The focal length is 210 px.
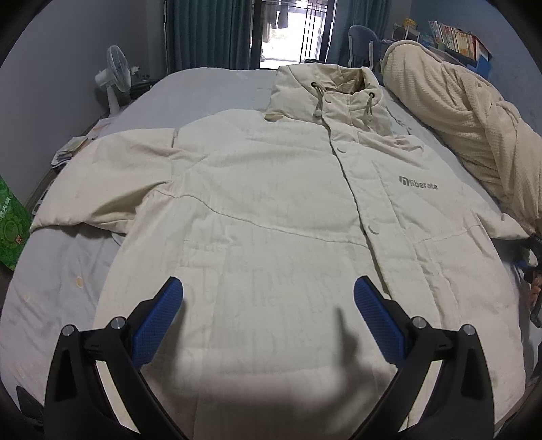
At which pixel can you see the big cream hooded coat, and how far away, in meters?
[292,210], 0.207 meters

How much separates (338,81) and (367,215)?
45.0cm

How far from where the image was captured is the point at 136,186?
186 millimetres

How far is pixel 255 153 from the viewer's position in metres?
0.254

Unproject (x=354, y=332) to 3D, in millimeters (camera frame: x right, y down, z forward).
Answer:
(57, 75, 118)

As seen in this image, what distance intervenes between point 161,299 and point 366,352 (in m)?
0.128

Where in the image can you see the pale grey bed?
(50,288)

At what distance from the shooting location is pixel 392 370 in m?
0.096

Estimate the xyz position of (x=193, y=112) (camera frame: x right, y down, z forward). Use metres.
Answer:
(-0.165, -0.238, 0.390)

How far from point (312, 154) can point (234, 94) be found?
35.0 cm

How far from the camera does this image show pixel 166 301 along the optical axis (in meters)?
0.089

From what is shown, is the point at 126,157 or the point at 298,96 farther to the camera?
the point at 298,96

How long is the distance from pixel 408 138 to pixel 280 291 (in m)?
0.412

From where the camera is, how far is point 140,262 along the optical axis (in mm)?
138

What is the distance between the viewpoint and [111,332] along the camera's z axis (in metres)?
0.054

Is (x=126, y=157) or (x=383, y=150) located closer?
(x=126, y=157)

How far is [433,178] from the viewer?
0.282 meters

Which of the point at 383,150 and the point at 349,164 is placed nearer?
the point at 349,164

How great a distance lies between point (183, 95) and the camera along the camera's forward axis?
463 millimetres
